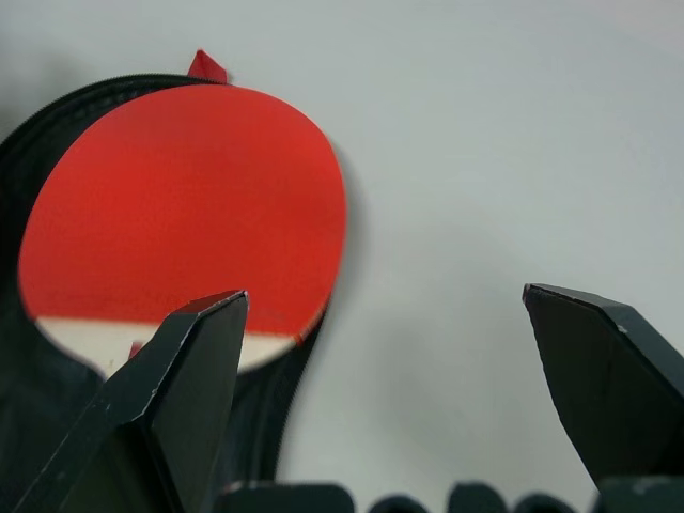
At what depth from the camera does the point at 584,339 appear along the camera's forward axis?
79 millimetres

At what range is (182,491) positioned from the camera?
0.215ft

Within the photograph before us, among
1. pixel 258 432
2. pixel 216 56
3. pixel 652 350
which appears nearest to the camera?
pixel 652 350

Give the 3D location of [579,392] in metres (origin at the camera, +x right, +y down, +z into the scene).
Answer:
(0.047, 0.026, 0.080)

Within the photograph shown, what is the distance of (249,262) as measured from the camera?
0.211 metres

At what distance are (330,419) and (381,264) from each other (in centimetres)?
8.3

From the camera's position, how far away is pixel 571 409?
3.27 inches

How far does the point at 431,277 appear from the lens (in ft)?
0.731

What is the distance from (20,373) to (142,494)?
17.9 cm

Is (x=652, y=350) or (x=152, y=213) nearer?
(x=652, y=350)

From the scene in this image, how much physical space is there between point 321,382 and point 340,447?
30 mm

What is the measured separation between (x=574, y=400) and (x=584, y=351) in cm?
1.1

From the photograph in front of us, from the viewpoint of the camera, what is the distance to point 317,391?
0.200 meters

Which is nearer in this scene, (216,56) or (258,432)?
(258,432)

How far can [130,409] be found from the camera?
0.058 metres

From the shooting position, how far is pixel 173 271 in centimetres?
20.8

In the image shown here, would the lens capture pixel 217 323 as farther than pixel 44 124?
No

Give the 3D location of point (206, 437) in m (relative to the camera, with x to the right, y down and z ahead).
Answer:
(-0.023, 0.033, 0.076)

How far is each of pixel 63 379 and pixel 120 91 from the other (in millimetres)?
177

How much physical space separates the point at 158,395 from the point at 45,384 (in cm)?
17.5

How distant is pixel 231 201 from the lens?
22.5 centimetres

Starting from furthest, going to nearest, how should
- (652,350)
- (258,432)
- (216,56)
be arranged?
1. (216,56)
2. (258,432)
3. (652,350)

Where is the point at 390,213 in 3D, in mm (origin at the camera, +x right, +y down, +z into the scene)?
(31, -25, 240)
